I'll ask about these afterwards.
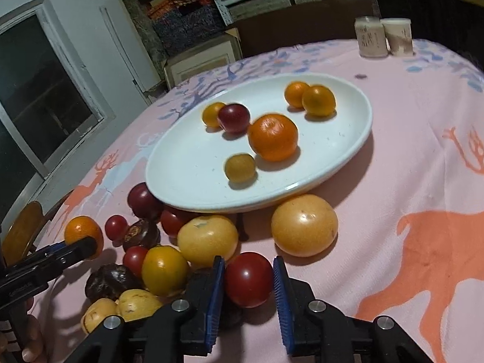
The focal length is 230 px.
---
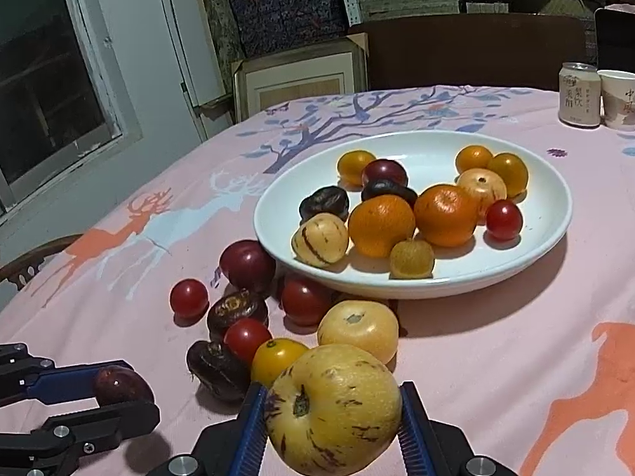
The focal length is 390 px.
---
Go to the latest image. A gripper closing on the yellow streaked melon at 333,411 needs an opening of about 0.038 m.
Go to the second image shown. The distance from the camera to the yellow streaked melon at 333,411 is 0.095 m.
